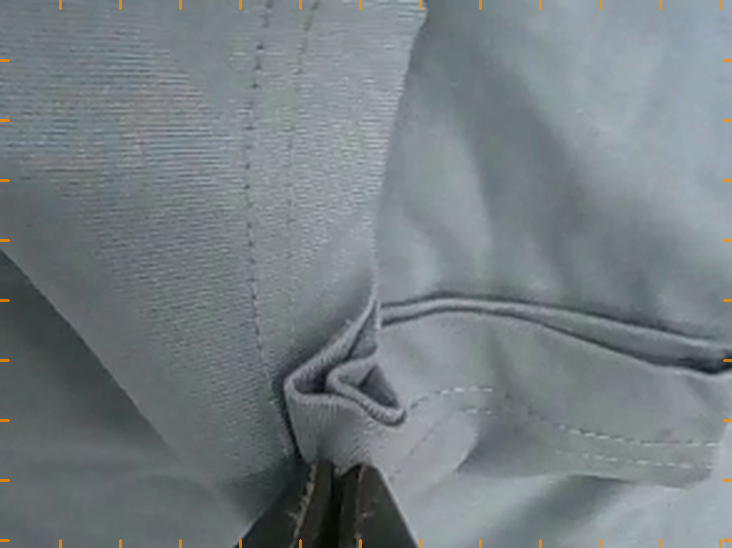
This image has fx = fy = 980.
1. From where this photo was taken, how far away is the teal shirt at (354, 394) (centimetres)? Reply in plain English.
The teal shirt at (354, 394) lies at roughly 15.4 cm from the camera.
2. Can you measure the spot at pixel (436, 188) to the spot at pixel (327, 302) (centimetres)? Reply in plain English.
The spot at pixel (327, 302) lies at a distance from the spot at pixel (436, 188) of about 3.0 cm.
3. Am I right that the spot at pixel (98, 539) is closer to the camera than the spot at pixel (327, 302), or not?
No
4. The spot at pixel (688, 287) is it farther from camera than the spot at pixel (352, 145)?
Yes
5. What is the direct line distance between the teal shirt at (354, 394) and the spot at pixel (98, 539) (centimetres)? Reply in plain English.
A straight line from the teal shirt at (354, 394) to the spot at pixel (98, 539) would be 6.2 cm long.
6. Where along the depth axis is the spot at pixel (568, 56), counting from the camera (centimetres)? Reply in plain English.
From the viewpoint of this photo, the spot at pixel (568, 56) is 15.3 cm away.
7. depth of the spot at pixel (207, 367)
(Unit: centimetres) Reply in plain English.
From the lens, the spot at pixel (207, 367) is about 14.7 cm away.
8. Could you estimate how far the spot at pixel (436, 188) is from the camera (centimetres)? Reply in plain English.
The distance from the camera to the spot at pixel (436, 188) is 16.5 cm.
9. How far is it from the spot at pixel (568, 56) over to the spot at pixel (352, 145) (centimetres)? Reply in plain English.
A straight line from the spot at pixel (568, 56) to the spot at pixel (352, 145) would be 3.7 cm long.
